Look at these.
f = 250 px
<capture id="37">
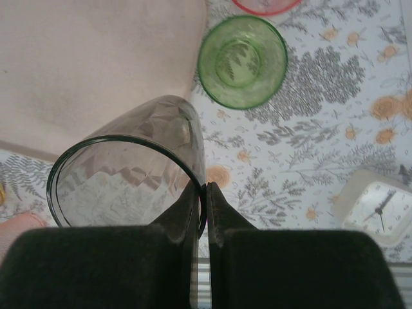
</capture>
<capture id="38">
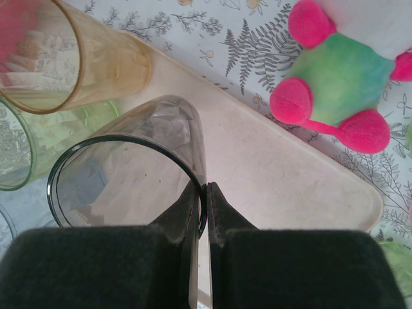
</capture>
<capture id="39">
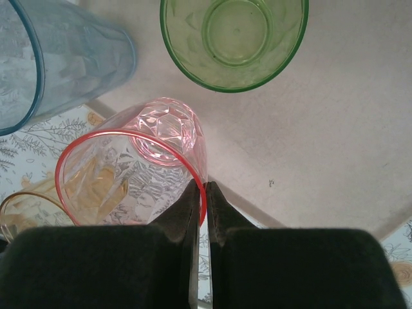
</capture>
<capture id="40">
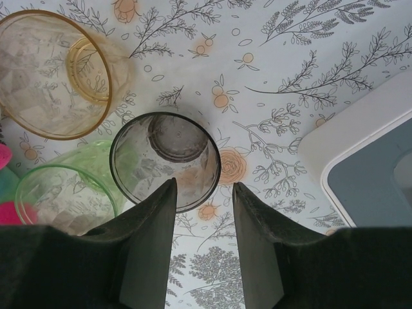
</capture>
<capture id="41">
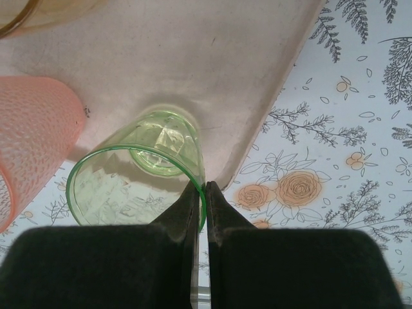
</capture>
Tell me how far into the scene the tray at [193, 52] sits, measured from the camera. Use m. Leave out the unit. 0.173
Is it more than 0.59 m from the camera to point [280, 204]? No.
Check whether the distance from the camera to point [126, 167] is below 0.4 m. Yes.
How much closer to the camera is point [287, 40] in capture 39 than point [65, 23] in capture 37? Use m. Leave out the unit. 0.158
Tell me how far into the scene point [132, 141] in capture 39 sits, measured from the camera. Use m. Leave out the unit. 0.189
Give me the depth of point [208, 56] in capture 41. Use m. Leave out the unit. 0.174
